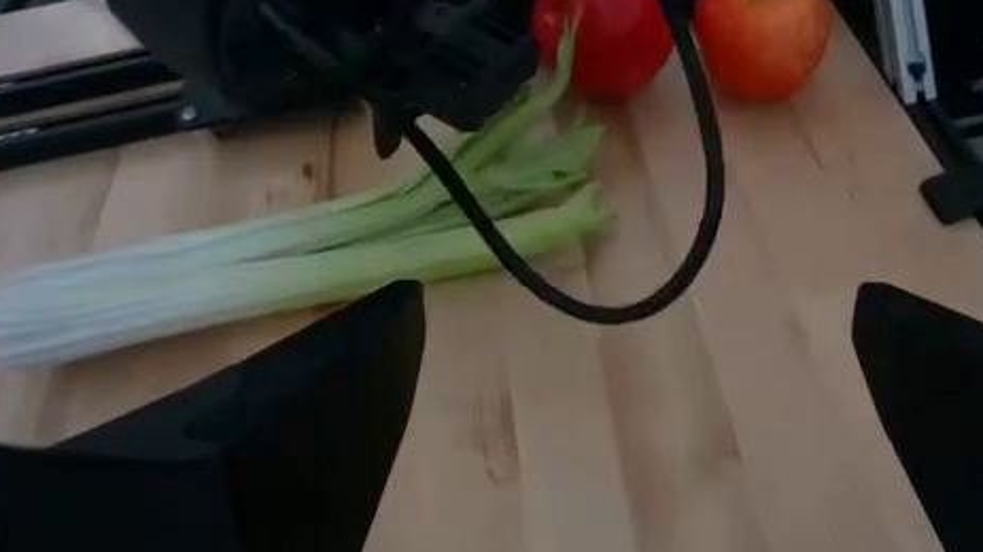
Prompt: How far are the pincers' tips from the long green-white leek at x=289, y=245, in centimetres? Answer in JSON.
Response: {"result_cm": 28.2}

